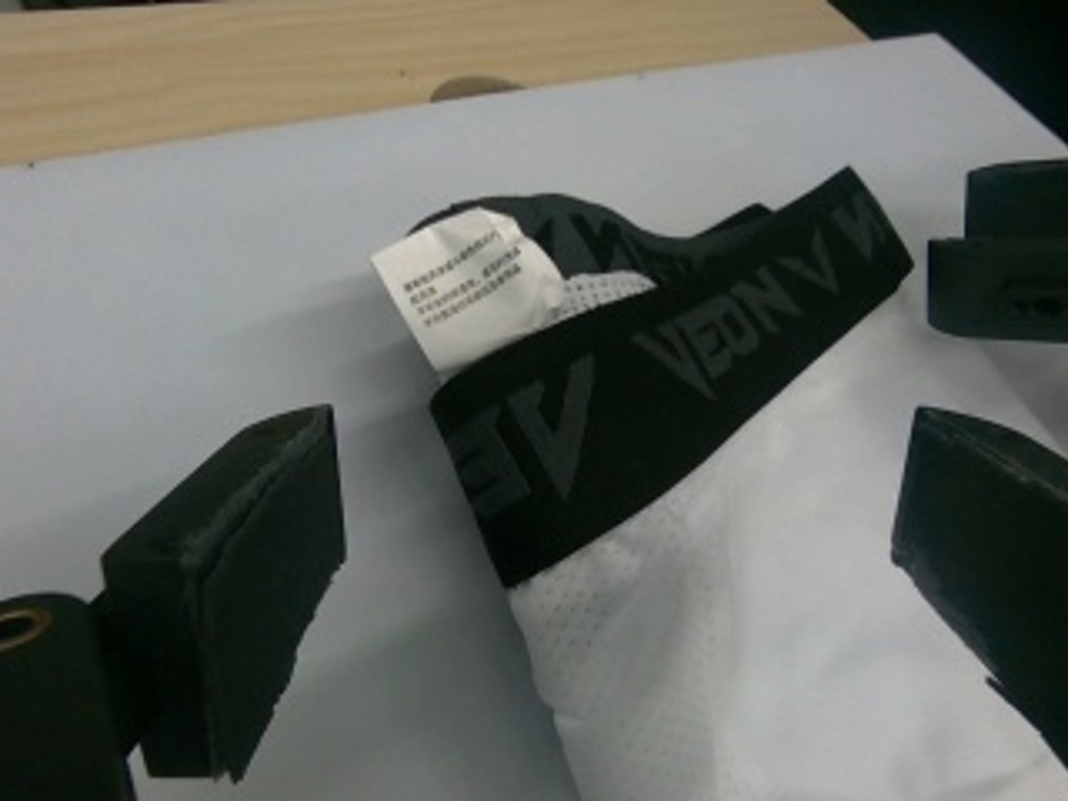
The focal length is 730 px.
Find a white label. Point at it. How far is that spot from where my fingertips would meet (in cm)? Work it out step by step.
Where the fingertips would meet: at (619, 448), depth ≈ 11.4 cm
White label: at (472, 275), depth ≈ 13.9 cm
Forward = object depth − fingertip depth = 13.9 − 11.4 = 2.5 cm
Right of the fingertips ≈ -2.6 cm
Down from the fingertips ≈ -3.1 cm
Distance = √(forward² + right² + down²) = √(2.5² + (-2.6)² + (-3.1)²) = 4.8 cm
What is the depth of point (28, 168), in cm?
18.0
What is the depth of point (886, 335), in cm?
20.0
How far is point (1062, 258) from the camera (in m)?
0.162
